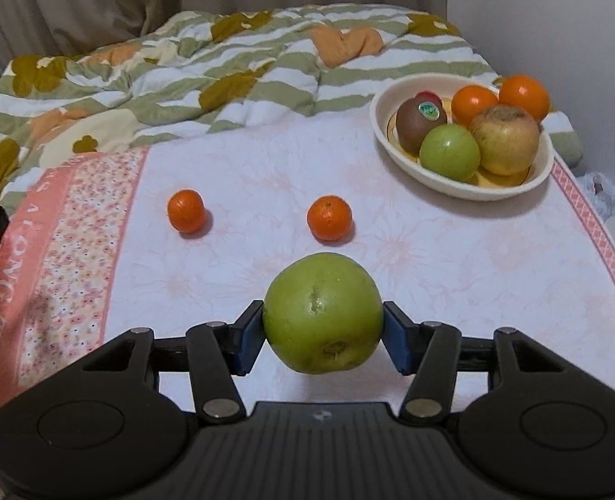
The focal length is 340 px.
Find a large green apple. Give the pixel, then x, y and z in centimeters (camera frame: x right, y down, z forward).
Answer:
[322,318], at (0.5, 2.4, 11.9)

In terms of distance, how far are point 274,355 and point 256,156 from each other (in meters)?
0.21

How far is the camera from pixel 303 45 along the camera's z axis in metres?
0.76

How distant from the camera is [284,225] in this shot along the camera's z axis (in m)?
0.30

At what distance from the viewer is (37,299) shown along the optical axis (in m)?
0.27

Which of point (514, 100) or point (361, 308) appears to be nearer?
point (361, 308)

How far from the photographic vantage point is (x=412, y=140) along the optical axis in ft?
1.01

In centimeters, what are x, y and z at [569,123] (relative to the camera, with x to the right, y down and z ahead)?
(50.3, -23.6, 48.9)

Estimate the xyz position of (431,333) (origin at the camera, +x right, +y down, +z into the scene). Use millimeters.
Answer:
(39, 27, 102)

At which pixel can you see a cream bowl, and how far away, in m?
[434,179], 0.268 m

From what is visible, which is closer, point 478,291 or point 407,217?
point 478,291

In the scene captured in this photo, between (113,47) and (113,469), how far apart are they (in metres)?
1.46

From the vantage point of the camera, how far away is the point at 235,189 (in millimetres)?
324

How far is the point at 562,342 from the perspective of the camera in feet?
0.70

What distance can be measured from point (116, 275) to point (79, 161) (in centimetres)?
21.9

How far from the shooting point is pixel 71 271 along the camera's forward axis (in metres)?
0.29

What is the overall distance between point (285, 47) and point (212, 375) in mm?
933

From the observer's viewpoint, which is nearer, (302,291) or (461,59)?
(302,291)

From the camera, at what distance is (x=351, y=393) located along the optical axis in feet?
0.71
